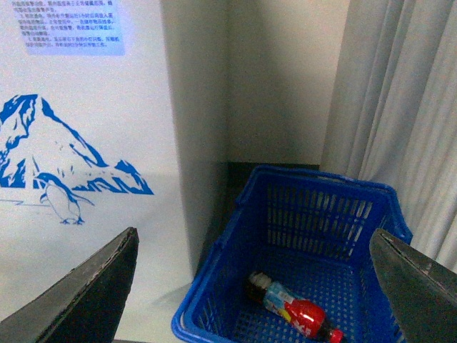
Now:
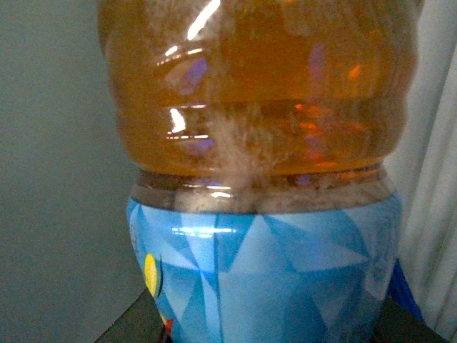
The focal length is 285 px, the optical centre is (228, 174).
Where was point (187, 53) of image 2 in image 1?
out of view
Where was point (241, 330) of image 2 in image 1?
out of view
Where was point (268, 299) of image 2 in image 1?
out of view
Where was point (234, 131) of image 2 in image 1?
out of view
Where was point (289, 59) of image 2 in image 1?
out of view
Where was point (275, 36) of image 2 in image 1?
out of view
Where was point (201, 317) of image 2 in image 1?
out of view
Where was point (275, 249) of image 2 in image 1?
out of view
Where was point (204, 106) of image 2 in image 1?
out of view
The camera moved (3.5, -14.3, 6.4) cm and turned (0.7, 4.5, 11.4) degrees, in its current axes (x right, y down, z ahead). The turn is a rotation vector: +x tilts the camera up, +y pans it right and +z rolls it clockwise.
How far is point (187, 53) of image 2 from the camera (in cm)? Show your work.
In image 1: out of view, so can't triangulate
Depth ≈ 8.2 cm
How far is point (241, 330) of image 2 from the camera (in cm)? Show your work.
In image 1: out of view, so can't triangulate
Depth ≈ 6.1 cm
